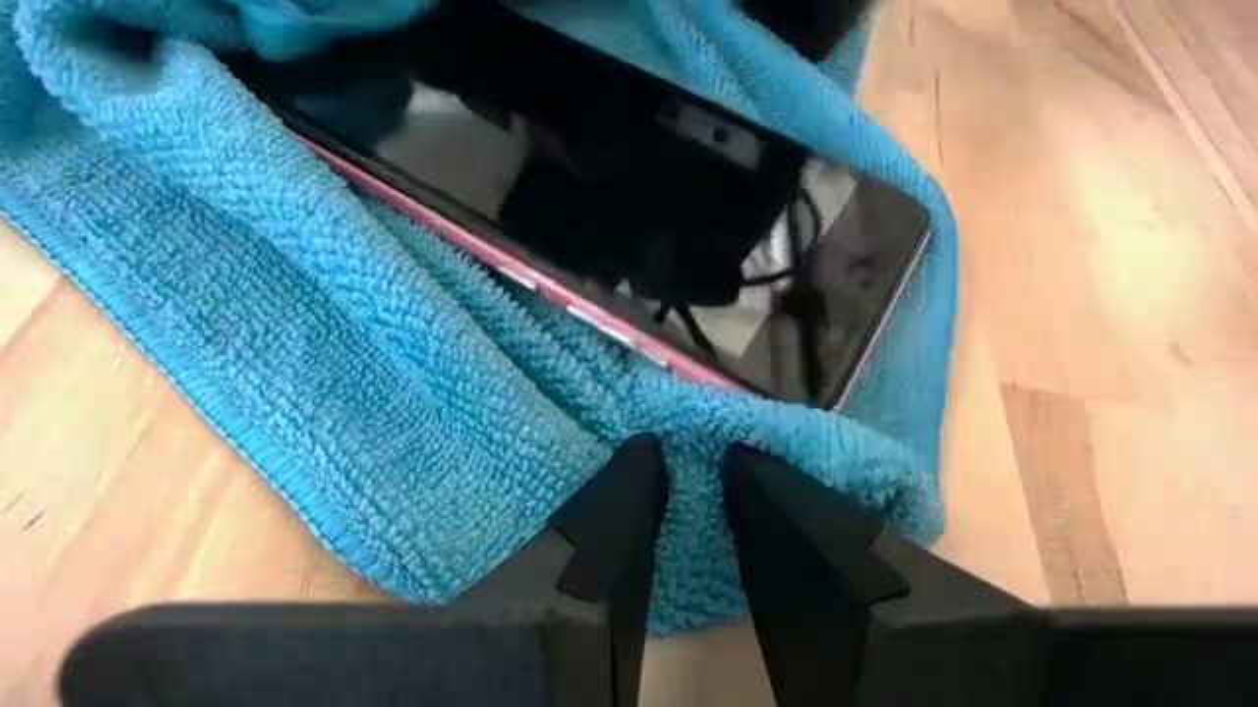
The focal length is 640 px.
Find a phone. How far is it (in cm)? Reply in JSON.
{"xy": [635, 203], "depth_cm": 12.9}
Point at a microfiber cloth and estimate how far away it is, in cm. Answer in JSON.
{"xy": [425, 405], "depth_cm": 10.7}
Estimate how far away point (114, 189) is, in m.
0.12
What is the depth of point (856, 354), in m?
0.12
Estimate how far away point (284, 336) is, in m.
0.11
